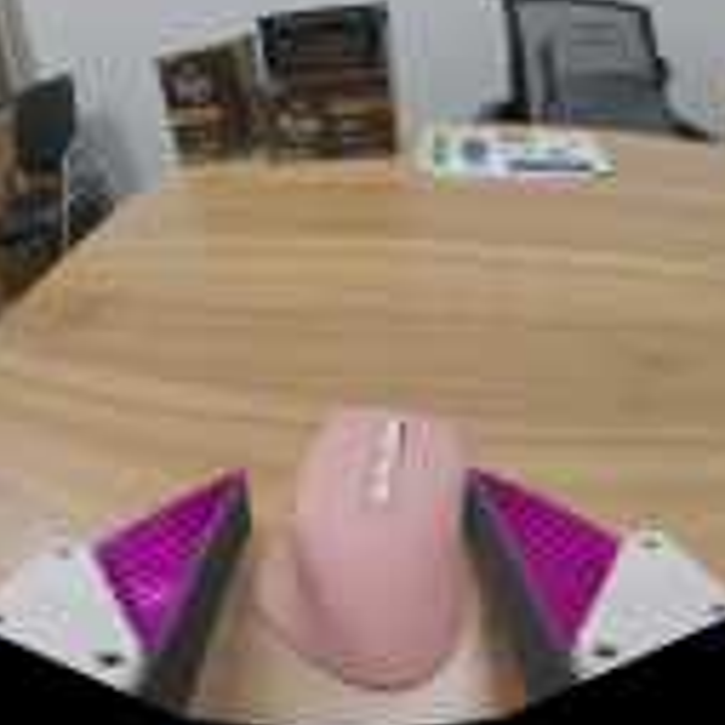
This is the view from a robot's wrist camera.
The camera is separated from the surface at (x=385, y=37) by 0.43 m.
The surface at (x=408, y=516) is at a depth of 0.17 m.
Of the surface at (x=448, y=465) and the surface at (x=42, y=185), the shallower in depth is the surface at (x=448, y=465).
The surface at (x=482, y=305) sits 0.31 m from the camera.
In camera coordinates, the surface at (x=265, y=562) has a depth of 0.19 m.
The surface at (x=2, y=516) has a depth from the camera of 0.21 m.
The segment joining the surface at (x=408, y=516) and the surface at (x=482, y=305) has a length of 0.18 m.
